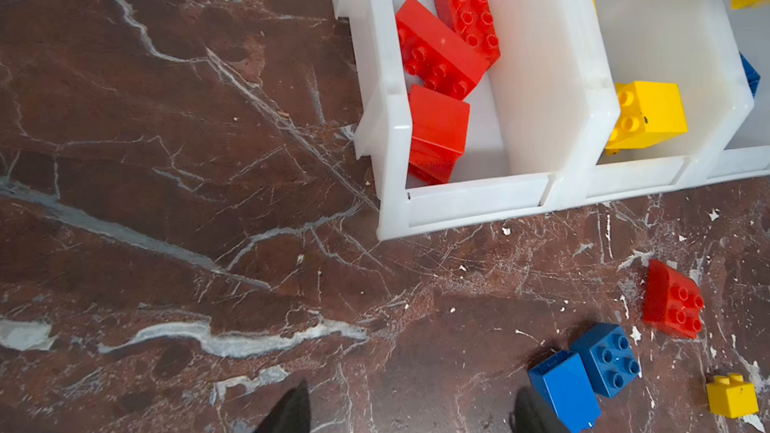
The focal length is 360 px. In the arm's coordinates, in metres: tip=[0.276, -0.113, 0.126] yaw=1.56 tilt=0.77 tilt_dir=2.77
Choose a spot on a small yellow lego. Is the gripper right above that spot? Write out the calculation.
Small yellow lego: at (730, 392)
Where the gripper would land: (339, 351)
Error right in the picture ≈ 0.289 m
Error up in the picture ≈ -0.039 m
Picture right, in the arm's axes = (cos(yaw), sin(yaw)) = (cos(1.56), sin(1.56)) = (0.011, 1.000)
Picture up, in the arm's axes = (-sin(yaw), cos(yaw)) = (-1.000, 0.011)
Move = error right * picture right + error up * picture up = 0.289 * (0.011, 1.000) + (-0.039) * (-1.000, 0.011) = (0.042, 0.289) m
Goal = tip + move = (0.276, -0.113) + (0.042, 0.289) = (0.318, 0.176) m
Distance to move = sqrt(0.042^2 + 0.289^2) = 0.292 m
Lined up (within 0.02 m)? 0.292 >= 0.02, so no
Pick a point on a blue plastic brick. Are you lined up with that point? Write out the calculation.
Blue plastic brick: at (612, 366)
Where the gripper would land: (339, 351)
Error right in the picture ≈ 0.175 m
Error up in the picture ≈ -0.014 m
Picture right, in the arm's axes = (cos(yaw), sin(yaw)) = (cos(1.56), sin(1.56)) = (0.011, 1.000)
Picture up, in the arm's axes = (-sin(yaw), cos(yaw)) = (-1.000, 0.011)
Move = error right * picture right + error up * picture up = 0.175 * (0.011, 1.000) + (-0.014) * (-1.000, 0.011) = (0.016, 0.175) m
Goal = tip + move = (0.276, -0.113) + (0.016, 0.175) = (0.292, 0.062) m
Distance to move = sqrt(0.016^2 + 0.175^2) = 0.176 m
Lined up (within 0.02 m)? 0.176 >= 0.02, so no
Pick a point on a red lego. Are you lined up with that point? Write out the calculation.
Red lego: at (439, 59)
Where the gripper would land: (339, 351)
Error right in the picture ≈ 0.049 m
Error up in the picture ≈ 0.162 m
Picture right, in the arm's axes = (cos(yaw), sin(yaw)) = (cos(1.56), sin(1.56)) = (0.011, 1.000)
Picture up, in the arm's axes = (-sin(yaw), cos(yaw)) = (-1.000, 0.011)
Move = error right * picture right + error up * picture up = 0.049 * (0.011, 1.000) + 0.162 * (-1.000, 0.011) = (-0.161, 0.051) m
Goal = tip + move = (0.276, -0.113) + (-0.161, 0.051) = (0.115, -0.062) m
Distance to move = sqrt((-0.161)^2 + 0.051^2) = 0.169 m
Lined up (within 0.02 m)? 0.169 >= 0.02, so no
